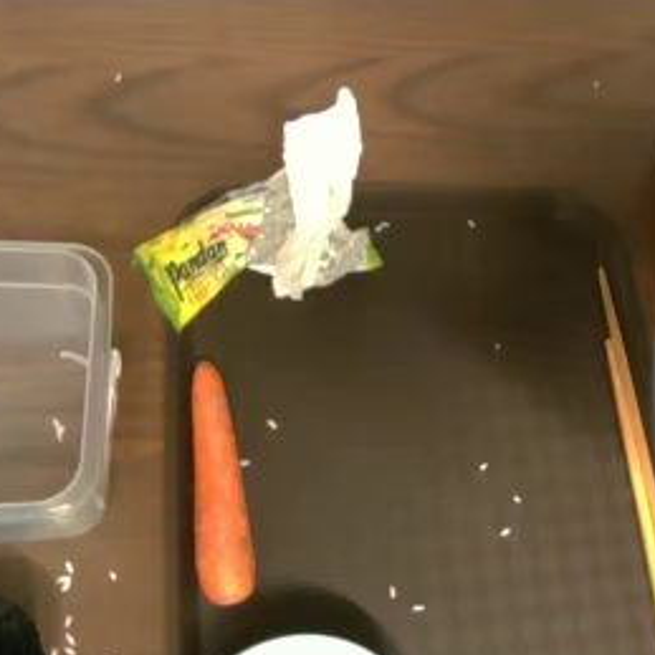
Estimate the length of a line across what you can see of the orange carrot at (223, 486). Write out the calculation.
True size ≈ 12.7 cm
Edge pixels: (221, 375), (226, 605)
Size in the image = √((226 − 221)² + (605 − 375)²) = 230 px
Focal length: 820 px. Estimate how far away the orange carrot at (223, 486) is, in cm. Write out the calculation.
Depth = focal length × true size / size in the image = 820 × 12.7 / 230 = 45.3 cm
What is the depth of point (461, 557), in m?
0.467
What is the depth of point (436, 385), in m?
0.505
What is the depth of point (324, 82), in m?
0.585
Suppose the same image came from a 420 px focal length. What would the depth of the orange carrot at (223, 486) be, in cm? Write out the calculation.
Depth = focal length × true size / size in the image = 420 × 12.7 / 230 = 23.2 cm
